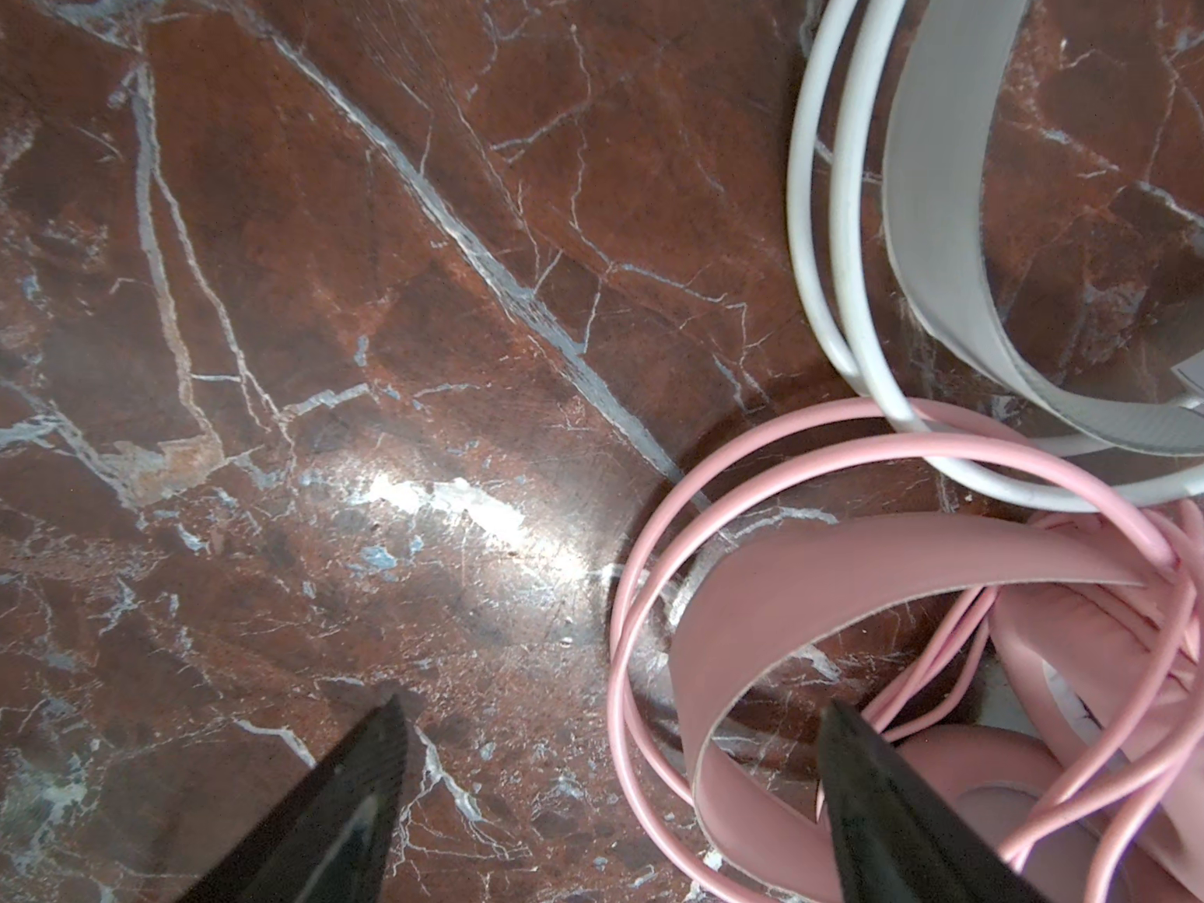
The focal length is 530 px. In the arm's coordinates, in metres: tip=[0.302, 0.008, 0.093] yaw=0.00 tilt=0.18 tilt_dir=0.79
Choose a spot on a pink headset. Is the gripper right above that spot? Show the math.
Pink headset: pixel (1193, 802)
Where the gripper would land: (563, 507)
Error right in the image ≈ 0.159 m
Error up in the image ≈ -0.052 m
Image right, in the arm's axes = (cos(yaw), sin(yaw)) = (cos(0.00), sin(0.00)) = (1.000, 0.000)
Image up, in the arm's axes = (-sin(yaw), cos(yaw)) = (0.000, 1.000)
Move = error right × image right + error up × image up = 0.159 × (1.000, 0.000) + (-0.052) × (0.000, 1.000) = (0.159, -0.052) m
Goal = tip + move = (0.302, 0.008) + (0.159, -0.052) = (0.461, -0.044) m
Length of the move = √(0.159² + (-0.052)²) = 0.167 m
Lined up (within 0.02 m)? 0.167 ≥ 0.02, so no
